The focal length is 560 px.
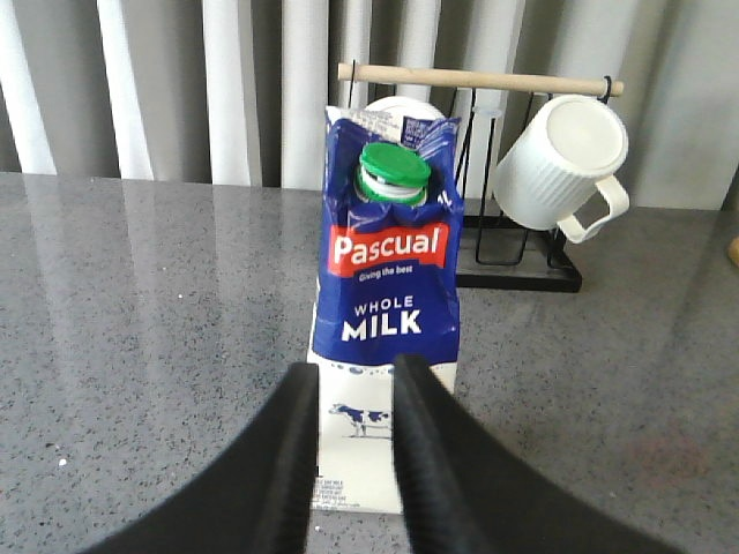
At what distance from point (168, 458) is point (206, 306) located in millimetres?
155

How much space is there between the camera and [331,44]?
24.13 inches

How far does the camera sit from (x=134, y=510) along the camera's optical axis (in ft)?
0.98

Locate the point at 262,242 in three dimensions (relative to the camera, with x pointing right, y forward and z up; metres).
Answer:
(-0.107, 0.563, 0.009)

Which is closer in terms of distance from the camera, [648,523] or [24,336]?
[648,523]

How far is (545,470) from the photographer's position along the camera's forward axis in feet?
1.11

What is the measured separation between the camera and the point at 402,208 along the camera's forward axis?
0.23m

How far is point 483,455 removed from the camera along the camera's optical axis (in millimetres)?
76

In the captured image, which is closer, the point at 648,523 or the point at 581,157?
the point at 648,523

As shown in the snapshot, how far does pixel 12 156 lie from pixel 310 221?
38.4cm

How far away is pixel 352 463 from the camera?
0.944ft

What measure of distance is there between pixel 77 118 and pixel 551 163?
533 millimetres

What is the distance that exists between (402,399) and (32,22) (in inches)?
26.08

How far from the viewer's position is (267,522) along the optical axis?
0.06 m

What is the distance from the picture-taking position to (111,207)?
2.002ft

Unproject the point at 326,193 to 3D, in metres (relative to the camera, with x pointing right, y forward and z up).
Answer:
(-0.018, 0.227, 0.023)

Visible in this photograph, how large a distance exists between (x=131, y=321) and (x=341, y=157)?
284 millimetres

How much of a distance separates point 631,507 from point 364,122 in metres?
0.26

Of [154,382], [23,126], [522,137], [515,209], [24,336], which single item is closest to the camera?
[154,382]

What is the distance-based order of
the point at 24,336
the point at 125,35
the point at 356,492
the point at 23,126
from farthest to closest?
the point at 23,126 > the point at 125,35 > the point at 24,336 > the point at 356,492

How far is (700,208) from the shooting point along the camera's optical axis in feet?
2.36

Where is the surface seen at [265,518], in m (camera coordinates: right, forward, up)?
(-0.012, 0.063, -0.029)

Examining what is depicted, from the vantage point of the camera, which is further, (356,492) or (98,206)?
(98,206)
